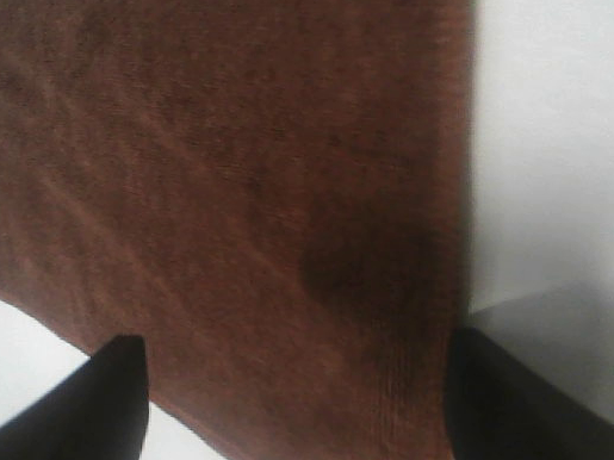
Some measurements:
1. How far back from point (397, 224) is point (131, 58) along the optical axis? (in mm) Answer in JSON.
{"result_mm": 40}
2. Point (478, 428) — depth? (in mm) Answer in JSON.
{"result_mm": 106}
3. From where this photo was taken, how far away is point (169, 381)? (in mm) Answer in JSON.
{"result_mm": 187}
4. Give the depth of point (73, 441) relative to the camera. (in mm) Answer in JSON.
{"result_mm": 82}
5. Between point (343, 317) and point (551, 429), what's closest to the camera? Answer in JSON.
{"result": "point (551, 429)"}
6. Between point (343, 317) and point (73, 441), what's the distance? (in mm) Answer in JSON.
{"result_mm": 66}
